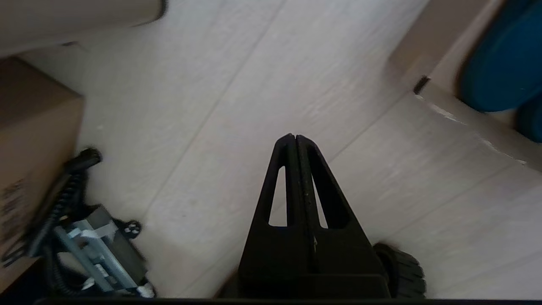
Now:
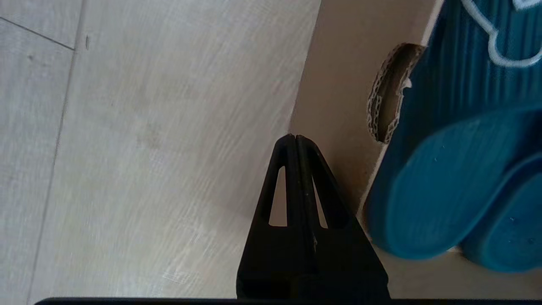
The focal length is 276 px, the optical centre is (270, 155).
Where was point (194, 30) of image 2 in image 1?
out of view
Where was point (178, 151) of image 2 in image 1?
[377, 34]
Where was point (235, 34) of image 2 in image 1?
out of view
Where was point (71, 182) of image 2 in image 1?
[304, 38]
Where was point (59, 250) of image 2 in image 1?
[269, 84]
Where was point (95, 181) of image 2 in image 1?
[318, 41]
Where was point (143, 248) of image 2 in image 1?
[319, 96]
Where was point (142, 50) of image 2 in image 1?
out of view
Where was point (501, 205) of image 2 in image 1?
out of view
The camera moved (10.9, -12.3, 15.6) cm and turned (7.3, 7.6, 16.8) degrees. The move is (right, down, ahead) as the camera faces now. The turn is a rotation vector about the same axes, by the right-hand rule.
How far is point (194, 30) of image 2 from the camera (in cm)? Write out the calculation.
In image 1: out of view, so can't triangulate
Depth by eye: about 17.1 cm
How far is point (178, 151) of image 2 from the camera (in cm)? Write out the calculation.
In image 1: (377, 34)
Lens distortion: small
With the camera's turn undone = (377, 34) rotated by (-7.3, -7.6, -16.8) degrees = (302, 58)
Shift in x = 302 - 178 = 124 px
Pixels from centre = 302 - 270 = 32 px
Depth = (focal length * move right - pixels from centre * move ahead) / shift = (276 * 10.9 - 32 * 15.6) / 124 = (3008.4 - 499.2) / 124 = 2509.2 / 124 = 20.2 cm
